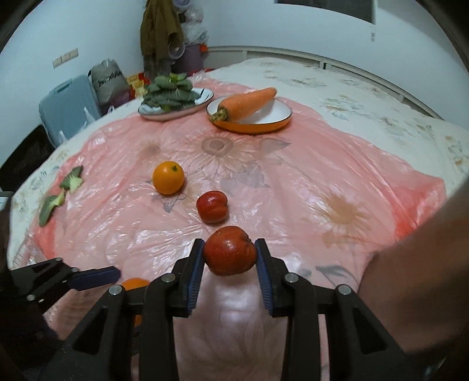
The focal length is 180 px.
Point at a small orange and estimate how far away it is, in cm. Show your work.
Position in the image: (168, 175)
Edge pixels: (168, 161), (168, 195)
Apparent size = 195 − 161 = 34 px
Real size ≈ 4.0 cm
Distance from the camera = focal length × real size / apparent size = 180 × 4.0 / 34 = 21.2 cm
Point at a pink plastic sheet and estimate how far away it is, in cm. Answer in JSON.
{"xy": [328, 199], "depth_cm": 19.2}
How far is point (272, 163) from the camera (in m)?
0.237
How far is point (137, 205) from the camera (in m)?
0.201
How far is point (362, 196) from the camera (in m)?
0.190
